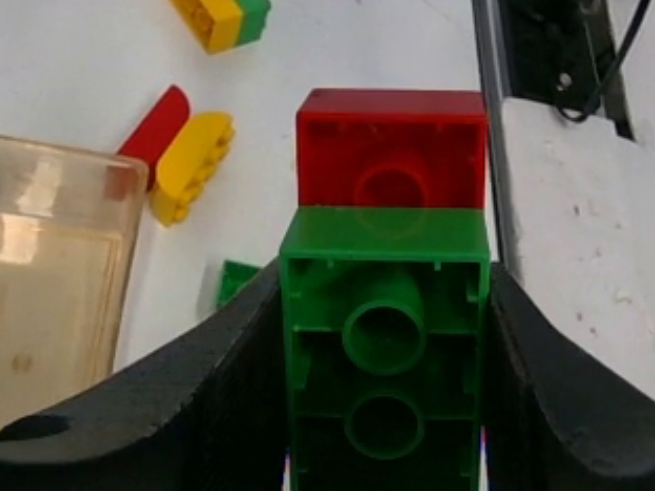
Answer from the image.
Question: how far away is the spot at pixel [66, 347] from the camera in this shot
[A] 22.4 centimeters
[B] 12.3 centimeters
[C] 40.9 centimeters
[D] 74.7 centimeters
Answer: C

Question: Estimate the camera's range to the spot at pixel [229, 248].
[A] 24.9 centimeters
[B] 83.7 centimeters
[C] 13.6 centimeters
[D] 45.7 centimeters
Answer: D

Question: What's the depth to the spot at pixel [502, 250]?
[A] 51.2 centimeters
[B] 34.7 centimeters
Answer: A

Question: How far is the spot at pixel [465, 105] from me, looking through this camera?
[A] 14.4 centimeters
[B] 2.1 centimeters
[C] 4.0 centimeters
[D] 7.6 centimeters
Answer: A

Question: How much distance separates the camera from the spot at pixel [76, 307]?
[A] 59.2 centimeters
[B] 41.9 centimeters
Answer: B

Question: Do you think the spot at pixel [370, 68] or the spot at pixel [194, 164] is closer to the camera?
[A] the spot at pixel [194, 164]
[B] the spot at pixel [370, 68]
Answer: A

